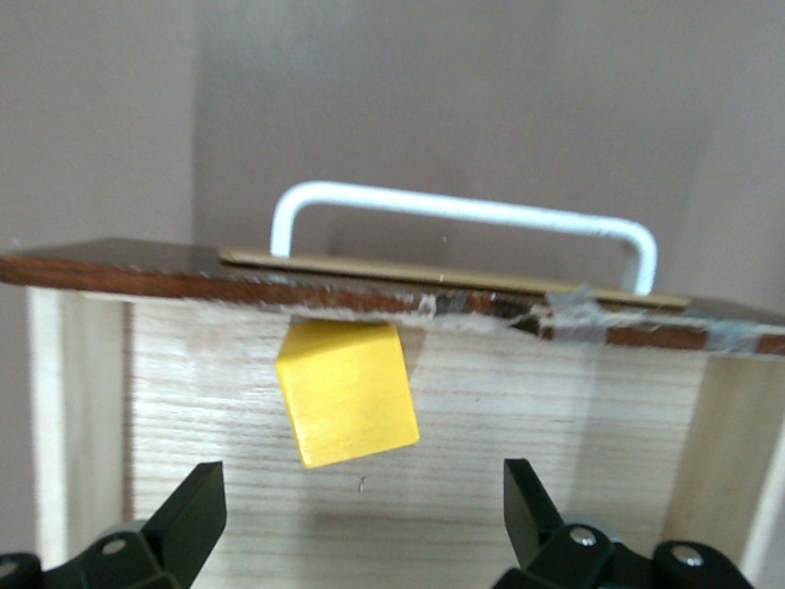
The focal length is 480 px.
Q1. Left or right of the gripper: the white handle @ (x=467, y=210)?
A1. right

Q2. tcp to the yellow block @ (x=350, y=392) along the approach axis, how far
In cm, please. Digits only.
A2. 2.3

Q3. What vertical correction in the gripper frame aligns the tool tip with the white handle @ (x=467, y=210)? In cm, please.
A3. up: 9.1

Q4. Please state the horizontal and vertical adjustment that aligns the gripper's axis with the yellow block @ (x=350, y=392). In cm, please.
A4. left: 0.7 / up: 2.0

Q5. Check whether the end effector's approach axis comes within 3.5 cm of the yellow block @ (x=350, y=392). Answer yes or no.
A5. yes

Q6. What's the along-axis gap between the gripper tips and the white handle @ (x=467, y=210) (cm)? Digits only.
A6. 3.9

